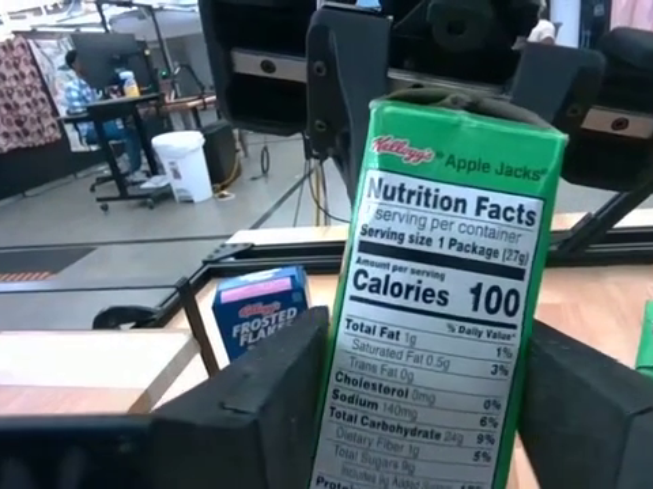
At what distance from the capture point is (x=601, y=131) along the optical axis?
0.17m

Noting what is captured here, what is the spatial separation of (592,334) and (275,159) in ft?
15.85

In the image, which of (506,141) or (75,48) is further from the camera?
(75,48)

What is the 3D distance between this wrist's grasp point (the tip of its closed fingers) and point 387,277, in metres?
0.03

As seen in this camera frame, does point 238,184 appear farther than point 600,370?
Yes

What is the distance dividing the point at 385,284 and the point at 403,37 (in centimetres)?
12.3

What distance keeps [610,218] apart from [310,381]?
0.53m

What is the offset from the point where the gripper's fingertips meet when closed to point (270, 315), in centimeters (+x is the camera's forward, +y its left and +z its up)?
(24.6, 6.5, -3.6)

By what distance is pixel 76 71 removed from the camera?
3.78 meters

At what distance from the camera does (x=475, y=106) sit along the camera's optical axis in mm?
91

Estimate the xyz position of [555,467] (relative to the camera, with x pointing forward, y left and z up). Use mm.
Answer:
(72, -40, -39)

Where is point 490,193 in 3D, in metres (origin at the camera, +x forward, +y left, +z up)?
(0.081, -0.031, 0.010)

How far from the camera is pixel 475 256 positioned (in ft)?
0.27

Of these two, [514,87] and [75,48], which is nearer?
[514,87]

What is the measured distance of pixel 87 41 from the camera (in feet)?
12.42

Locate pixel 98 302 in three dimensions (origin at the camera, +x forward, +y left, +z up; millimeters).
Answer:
(2568, 1251, -321)

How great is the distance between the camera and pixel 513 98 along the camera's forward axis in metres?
0.14

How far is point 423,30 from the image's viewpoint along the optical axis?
0.17 metres

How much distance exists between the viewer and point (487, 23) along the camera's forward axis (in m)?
0.16

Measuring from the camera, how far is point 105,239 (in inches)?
138.28

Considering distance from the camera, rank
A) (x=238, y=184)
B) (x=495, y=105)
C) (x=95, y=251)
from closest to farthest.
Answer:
(x=495, y=105) < (x=95, y=251) < (x=238, y=184)

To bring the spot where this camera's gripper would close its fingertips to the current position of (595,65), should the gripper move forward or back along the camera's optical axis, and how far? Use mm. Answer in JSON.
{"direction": "forward", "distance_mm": 28}

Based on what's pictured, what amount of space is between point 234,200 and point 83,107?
1497mm

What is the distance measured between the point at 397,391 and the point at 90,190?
215.99 inches

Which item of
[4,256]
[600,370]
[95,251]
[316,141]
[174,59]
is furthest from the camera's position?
[174,59]

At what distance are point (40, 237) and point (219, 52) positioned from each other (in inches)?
169.82

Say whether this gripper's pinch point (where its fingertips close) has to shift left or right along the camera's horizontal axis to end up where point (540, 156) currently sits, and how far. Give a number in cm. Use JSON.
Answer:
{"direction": "right", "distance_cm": 1.9}
